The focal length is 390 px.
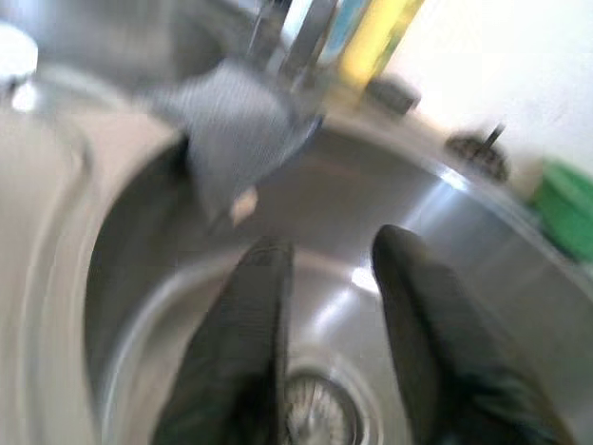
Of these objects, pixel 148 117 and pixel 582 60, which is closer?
pixel 148 117

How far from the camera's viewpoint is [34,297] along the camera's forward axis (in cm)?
11.9

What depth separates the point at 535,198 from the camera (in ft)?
1.18

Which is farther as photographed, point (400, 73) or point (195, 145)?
point (400, 73)

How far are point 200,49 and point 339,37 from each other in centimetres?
13.8

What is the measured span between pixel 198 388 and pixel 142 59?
1.416 ft

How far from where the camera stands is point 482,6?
36.4cm

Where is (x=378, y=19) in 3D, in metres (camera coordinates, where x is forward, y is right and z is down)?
(0.371, 0.080, -0.198)

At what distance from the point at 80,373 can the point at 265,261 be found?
0.243 feet

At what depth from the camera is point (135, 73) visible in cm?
42.3

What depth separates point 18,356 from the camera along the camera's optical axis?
0.10m

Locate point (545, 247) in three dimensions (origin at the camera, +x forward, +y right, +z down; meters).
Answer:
(0.325, 0.213, 0.021)

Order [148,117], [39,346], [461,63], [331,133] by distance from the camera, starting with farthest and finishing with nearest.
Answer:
[461,63] → [331,133] → [148,117] → [39,346]

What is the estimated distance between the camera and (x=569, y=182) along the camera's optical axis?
37.7cm

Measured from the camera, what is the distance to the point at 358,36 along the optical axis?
0.38 meters

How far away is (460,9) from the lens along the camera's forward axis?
372 mm

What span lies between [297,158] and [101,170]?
0.562 ft

